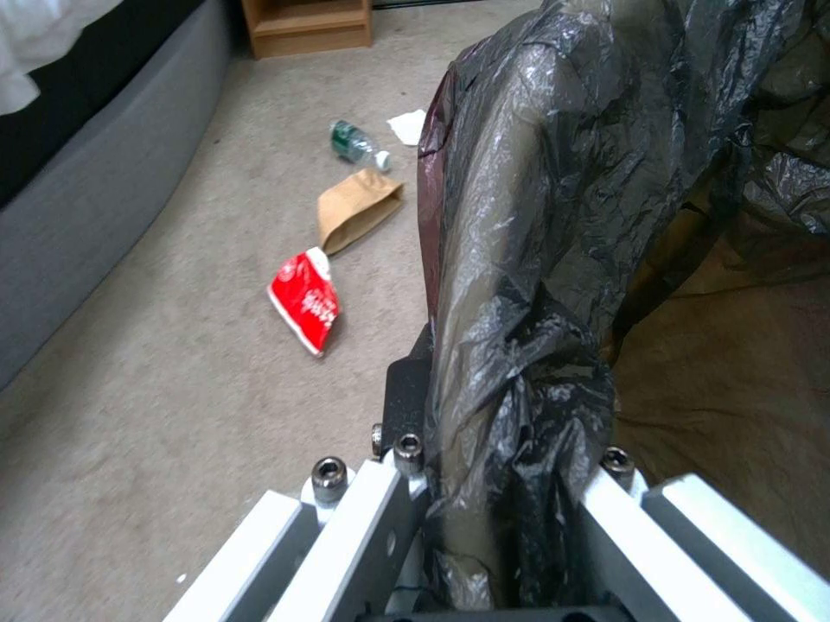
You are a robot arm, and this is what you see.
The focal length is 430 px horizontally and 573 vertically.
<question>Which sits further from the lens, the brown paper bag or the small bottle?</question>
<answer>the small bottle</answer>
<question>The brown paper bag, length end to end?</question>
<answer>17.5 cm</answer>
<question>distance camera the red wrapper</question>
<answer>66.9 cm</answer>
